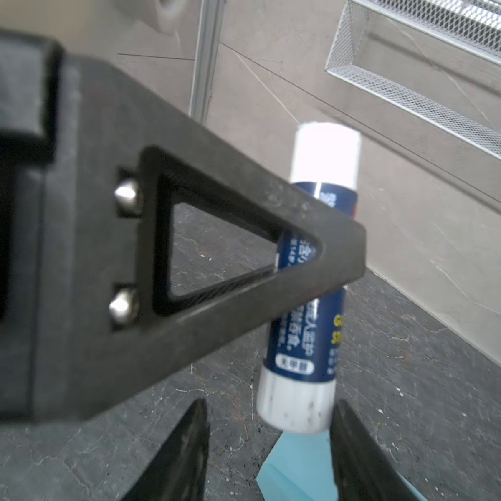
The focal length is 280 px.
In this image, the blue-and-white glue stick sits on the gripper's right.
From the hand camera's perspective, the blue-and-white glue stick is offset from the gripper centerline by 2.1 centimetres up.
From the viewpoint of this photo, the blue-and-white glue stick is 8.5 centimetres away.
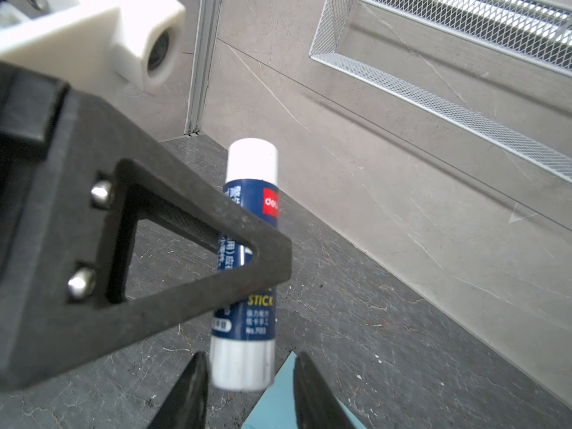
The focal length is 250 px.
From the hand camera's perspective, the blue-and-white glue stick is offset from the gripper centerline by 1.2 centimetres up.
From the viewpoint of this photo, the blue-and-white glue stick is 8.5 centimetres away.
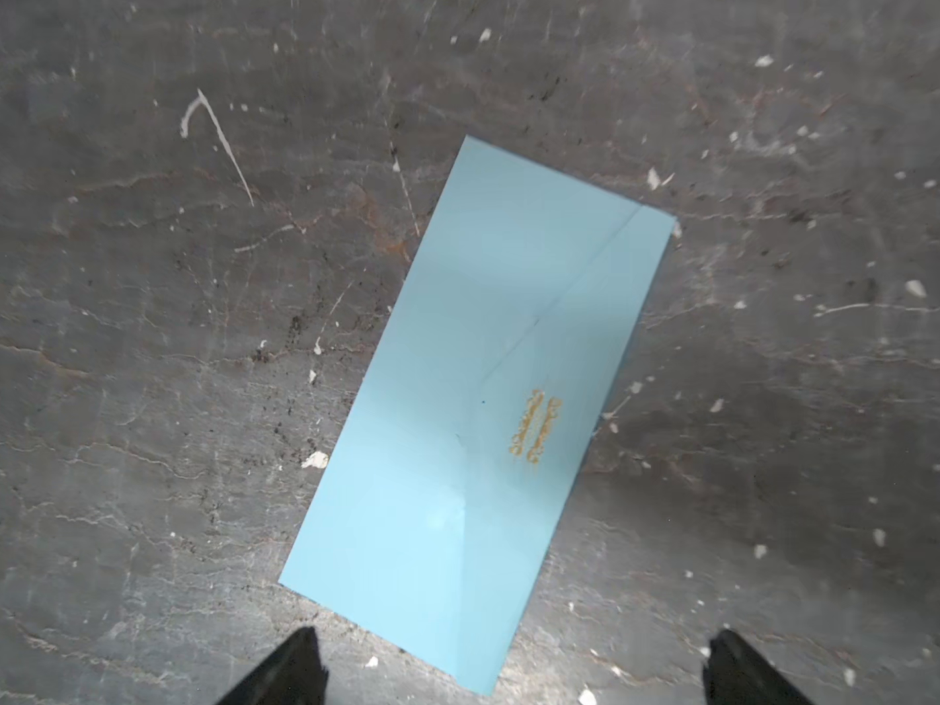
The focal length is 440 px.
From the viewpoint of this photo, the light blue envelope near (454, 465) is 20.7 centimetres away.
